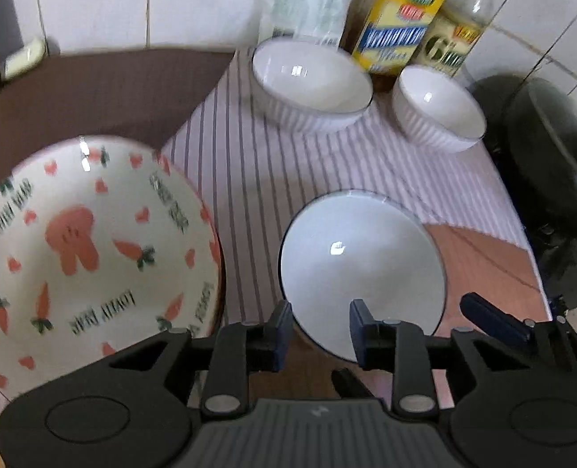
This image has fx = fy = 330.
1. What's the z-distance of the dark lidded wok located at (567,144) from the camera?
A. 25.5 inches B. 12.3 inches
B. 12.3 inches
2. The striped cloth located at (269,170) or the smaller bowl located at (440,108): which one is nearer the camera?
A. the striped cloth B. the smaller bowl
A. the striped cloth
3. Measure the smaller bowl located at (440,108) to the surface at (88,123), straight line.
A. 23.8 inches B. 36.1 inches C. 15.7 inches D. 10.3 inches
C. 15.7 inches
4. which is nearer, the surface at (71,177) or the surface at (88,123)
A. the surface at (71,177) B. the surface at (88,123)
A. the surface at (71,177)
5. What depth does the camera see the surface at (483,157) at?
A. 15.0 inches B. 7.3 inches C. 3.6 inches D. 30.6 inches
A. 15.0 inches
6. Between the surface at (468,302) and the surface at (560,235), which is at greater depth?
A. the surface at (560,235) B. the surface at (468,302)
A. the surface at (560,235)
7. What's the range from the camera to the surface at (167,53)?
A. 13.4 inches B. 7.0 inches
A. 13.4 inches
